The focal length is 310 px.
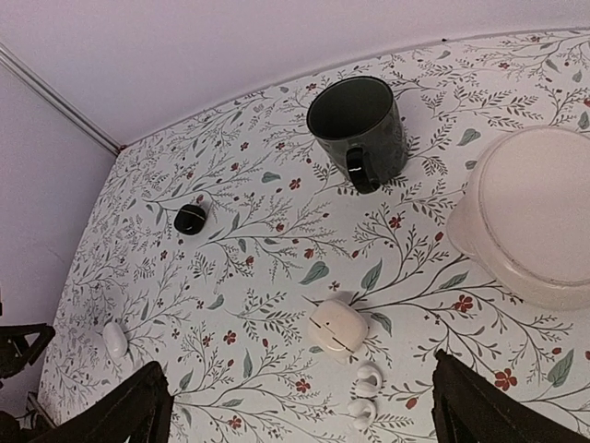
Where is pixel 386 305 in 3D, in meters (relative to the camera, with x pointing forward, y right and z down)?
(0.269, 0.081, 0.077)

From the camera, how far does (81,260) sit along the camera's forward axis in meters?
0.612

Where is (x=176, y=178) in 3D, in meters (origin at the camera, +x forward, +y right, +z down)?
(0.545, -0.219, -0.075)

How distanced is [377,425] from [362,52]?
0.522 m

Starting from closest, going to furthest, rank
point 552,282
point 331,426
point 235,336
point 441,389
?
point 441,389 < point 552,282 < point 331,426 < point 235,336

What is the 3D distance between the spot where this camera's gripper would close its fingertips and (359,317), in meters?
0.175

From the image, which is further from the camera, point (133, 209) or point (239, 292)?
point (133, 209)

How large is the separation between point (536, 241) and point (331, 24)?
42.8cm

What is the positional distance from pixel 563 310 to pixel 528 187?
0.361ft

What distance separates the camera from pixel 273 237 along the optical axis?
369 mm

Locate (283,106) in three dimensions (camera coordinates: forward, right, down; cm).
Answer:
(49.0, -2.1, -18.4)

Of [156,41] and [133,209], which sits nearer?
[156,41]

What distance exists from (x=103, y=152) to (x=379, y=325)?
89.9 centimetres

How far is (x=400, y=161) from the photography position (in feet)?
1.020

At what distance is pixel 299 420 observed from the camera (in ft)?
0.823

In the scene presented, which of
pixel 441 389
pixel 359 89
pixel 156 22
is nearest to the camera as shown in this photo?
pixel 441 389

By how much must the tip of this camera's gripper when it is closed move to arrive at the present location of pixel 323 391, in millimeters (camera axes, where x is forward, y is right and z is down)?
(162, 23, 103)

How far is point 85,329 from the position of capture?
0.484 m

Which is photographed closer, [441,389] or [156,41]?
[441,389]

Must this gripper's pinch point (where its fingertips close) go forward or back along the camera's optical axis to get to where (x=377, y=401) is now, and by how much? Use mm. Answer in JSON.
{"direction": "forward", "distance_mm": 136}

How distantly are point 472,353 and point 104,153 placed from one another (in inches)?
38.74

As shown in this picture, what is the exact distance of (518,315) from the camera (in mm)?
206

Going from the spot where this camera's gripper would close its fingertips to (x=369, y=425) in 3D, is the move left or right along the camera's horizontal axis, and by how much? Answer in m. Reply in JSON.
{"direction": "right", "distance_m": 0.059}

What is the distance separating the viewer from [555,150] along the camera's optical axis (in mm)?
220

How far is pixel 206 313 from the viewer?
1.189 ft

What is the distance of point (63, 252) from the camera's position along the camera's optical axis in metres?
0.676

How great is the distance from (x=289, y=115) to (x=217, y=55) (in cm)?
20.7
